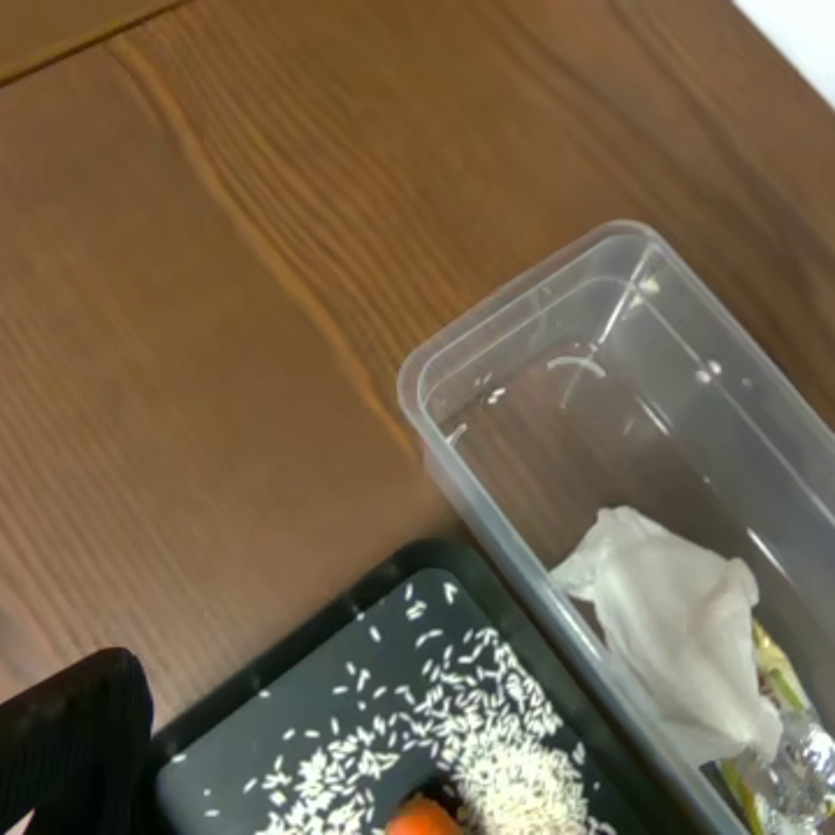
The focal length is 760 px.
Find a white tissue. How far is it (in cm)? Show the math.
Pixel: (673, 594)
Endpoints: (605, 511), (776, 746)
Size in the image = sqrt((776 - 605)^2 + (746 - 511)^2) = 291 px
True size ≈ 12.7 cm
Depth = focal length * true size / size in the image = 760 * 12.7 / 291 = 33.2 cm
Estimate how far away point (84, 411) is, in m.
0.36
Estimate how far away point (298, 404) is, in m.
0.38
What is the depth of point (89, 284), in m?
0.38
